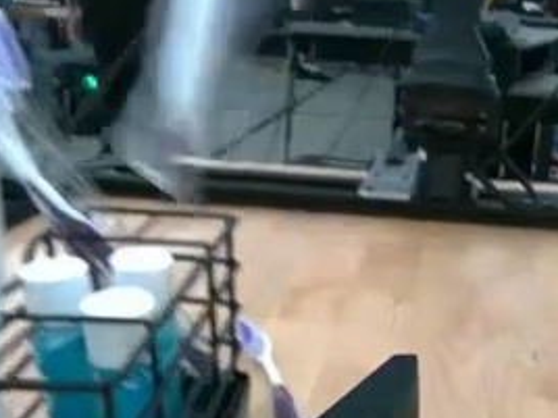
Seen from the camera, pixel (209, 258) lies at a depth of 29.6 cm.
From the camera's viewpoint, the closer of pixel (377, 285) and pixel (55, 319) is pixel (55, 319).
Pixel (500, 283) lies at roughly 50.6 cm from the camera.
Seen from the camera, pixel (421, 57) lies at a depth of 63.4 cm.
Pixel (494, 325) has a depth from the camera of 43.9 cm.
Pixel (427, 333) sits 43.0 cm from the camera.
